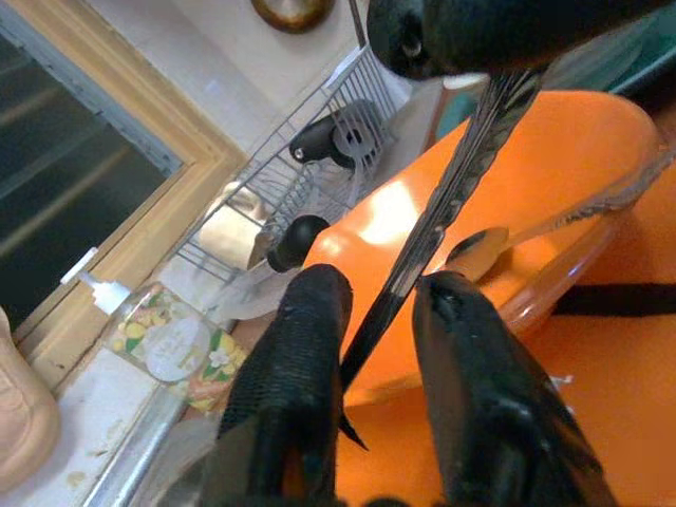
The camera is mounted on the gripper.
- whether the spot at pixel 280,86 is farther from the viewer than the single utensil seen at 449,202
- Yes.
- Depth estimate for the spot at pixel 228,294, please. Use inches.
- 22.0 in.
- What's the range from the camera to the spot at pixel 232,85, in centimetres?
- 76.8 cm.
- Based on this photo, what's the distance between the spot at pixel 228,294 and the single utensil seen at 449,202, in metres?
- 0.504 m.
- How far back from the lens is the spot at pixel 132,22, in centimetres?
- 66.7 cm.
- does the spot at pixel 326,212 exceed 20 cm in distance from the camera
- Yes.
